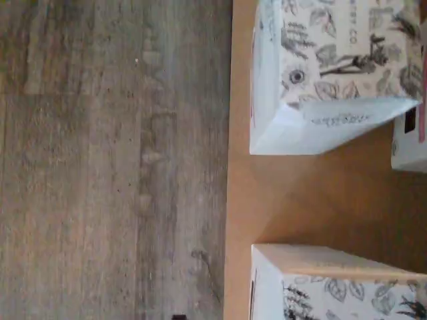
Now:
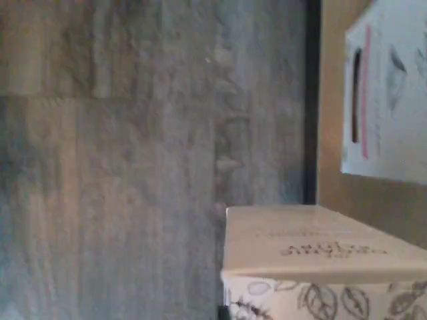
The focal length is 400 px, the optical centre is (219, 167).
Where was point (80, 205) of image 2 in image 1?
[2, 198]
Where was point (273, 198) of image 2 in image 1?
[198, 191]
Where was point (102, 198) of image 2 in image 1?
[25, 190]
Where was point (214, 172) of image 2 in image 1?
[139, 164]
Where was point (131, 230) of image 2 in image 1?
[52, 223]
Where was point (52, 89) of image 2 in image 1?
out of view
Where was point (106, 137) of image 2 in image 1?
[33, 131]
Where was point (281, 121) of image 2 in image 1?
[206, 117]
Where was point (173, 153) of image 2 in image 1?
[99, 146]
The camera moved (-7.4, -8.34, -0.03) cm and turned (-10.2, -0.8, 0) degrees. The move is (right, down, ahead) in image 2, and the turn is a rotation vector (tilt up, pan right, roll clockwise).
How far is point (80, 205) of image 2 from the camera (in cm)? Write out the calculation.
Same point in image 1: (2, 198)
Lens distortion: small
Corrected for the turn = (2, 198) rotated by (10.2, 0.8, 0) degrees = (9, 127)
Disparity in y = 127 − 205 = -78 px
Pixels from centre = 127 − 167 = -40 px
Depth = (focal length × move down − pixels from centre × move ahead) ÷ disparity = (400 × (-8.34) − (-40) × (-0.03)) ÷ (-78) = (-3336 − 1.2) ÷ (-78) = -3337.2 ÷ (-78) = 42.8 cm
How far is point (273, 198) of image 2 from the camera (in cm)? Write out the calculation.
Same point in image 1: (198, 191)
Lens distortion: small
Corrected for the turn = (198, 191) rotated by (10.2, 0.8, 0) degrees = (204, 120)
Disparity in y = 120 − 198 = -78 px
Pixels from centre = 120 − 167 = -47 px
Depth = (focal length × move down − pixels from centre × move ahead) ÷ disparity = (400 × (-8.34) − (-47) × (-0.03)) ÷ (-78) = (-3336 − 1.41) ÷ (-78) = -3337.41 ÷ (-78) = 42.8 cm
